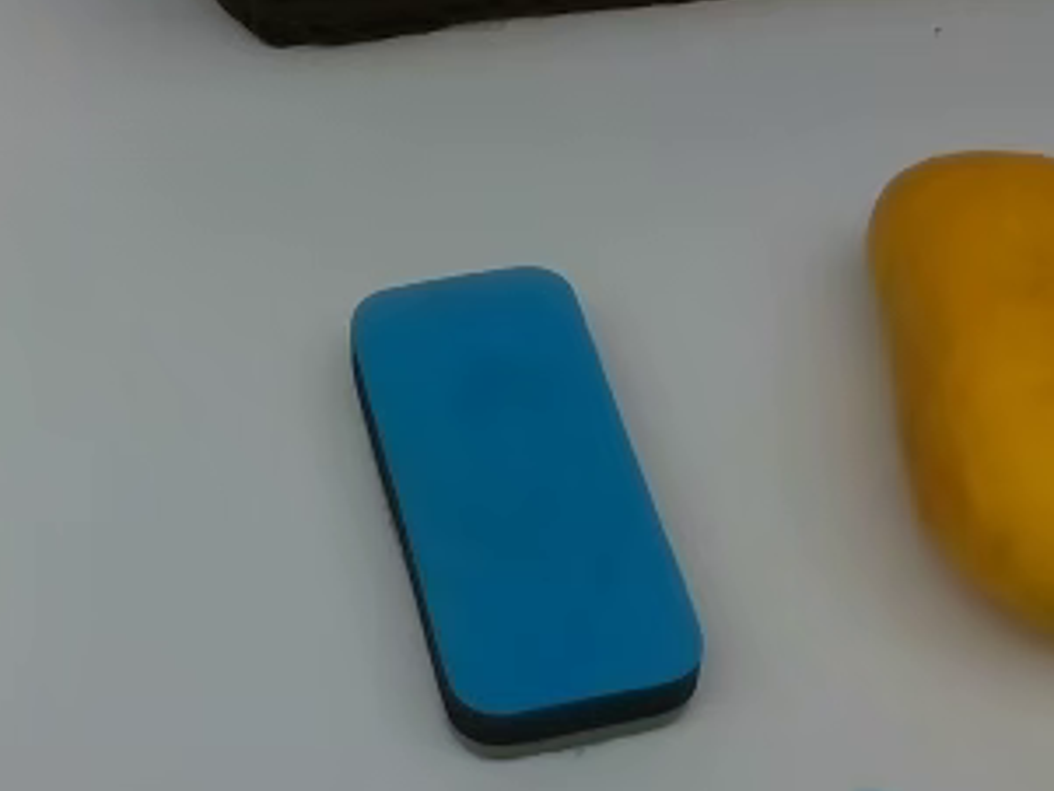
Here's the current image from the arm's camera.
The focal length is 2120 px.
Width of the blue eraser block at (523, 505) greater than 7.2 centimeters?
Nope
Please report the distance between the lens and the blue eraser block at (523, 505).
41.7 centimeters.
